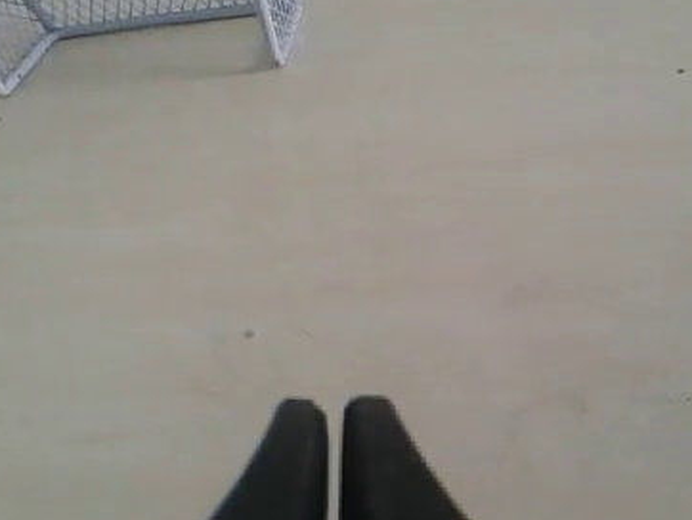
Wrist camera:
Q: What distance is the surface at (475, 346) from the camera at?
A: About 37.7 cm
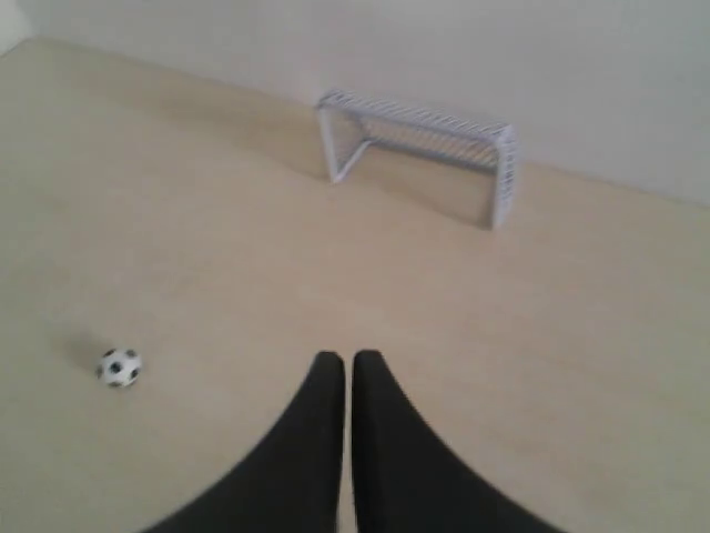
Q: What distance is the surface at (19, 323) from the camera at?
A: About 57.4 cm
